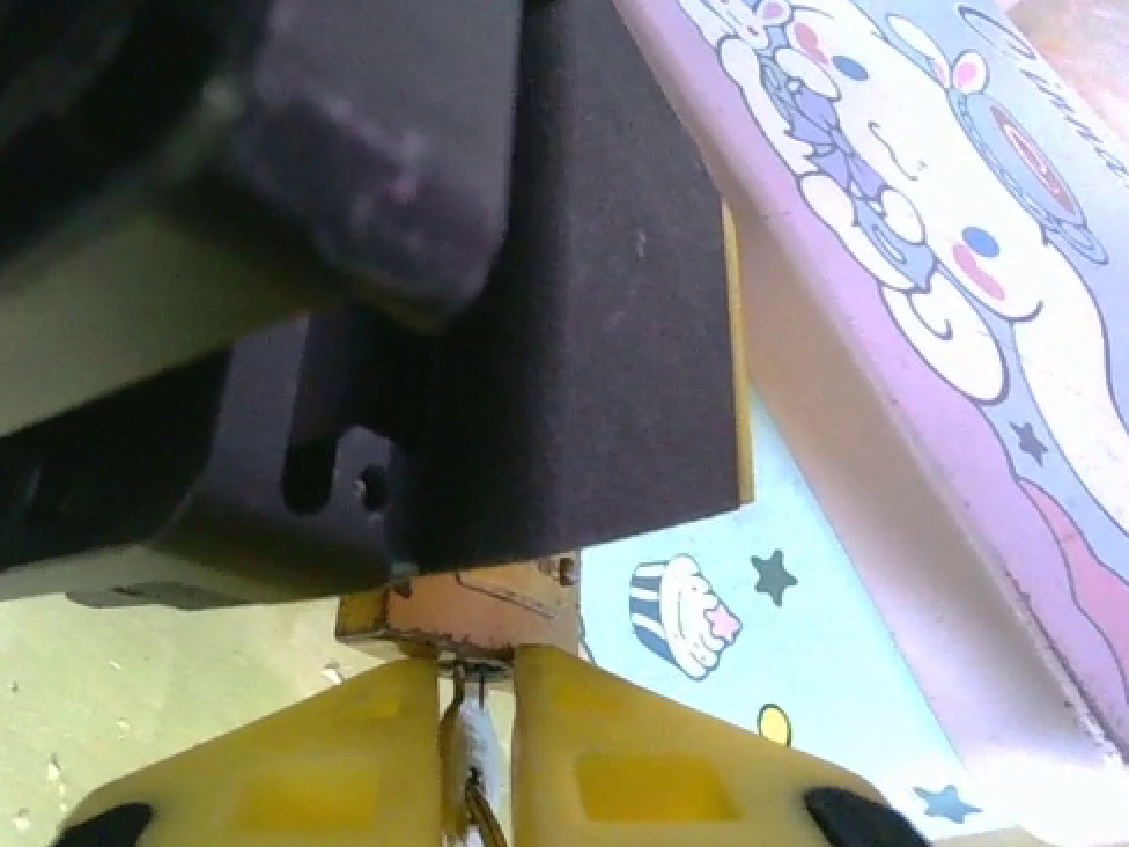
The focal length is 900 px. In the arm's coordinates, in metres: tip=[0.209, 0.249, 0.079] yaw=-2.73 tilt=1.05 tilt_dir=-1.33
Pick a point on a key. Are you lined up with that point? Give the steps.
Key: pixel (466, 744)
Spot straight below the gripper: (476, 699)
Error right in the picture ~ -0.002 m
Error up in the picture ~ -0.005 m
Picture right, in the arm's axes = (cos(yaw), sin(yaw)) = (cos(-2.73), sin(-2.73)) = (-0.916, -0.400)
Picture up, in the arm's axes = (-sin(yaw), cos(yaw)) = (0.400, -0.916)
Move = error right * picture right + error up * picture up = -0.002 * (-0.916, -0.400) + (-0.005) * (0.400, -0.916) = (0.000, 0.005) m
New position = tip + move = (0.209, 0.249) + (0.000, 0.005) = (0.209, 0.254) m
Distance to move = sqrt(0.000**2 + 0.005**2) = 0.005 m
Lined up (within 0.02 m)? 0.005 < 0.02, so yes
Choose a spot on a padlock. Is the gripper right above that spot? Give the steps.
Padlock: pixel (459, 609)
Spot straight below the gripper: (476, 699)
Error right in the picture ~ -0.004 m
Error up in the picture ~ 0.007 m
Picture right, in the arm's axes = (cos(yaw), sin(yaw)) = (cos(-2.73), sin(-2.73)) = (-0.916, -0.400)
Picture up, in the arm's axes = (-sin(yaw), cos(yaw)) = (0.400, -0.916)
Move = error right * picture right + error up * picture up = -0.004 * (-0.916, -0.400) + 0.007 * (0.400, -0.916) = (0.006, -0.005) m
New position = tip + move = (0.209, 0.249) + (0.006, -0.005) = (0.215, 0.244) m
Distance to move = sqrt(0.006**2 + (-0.005)**2) = 0.008 m
Lined up (within 0.02 m)? 0.008 < 0.02, so yes
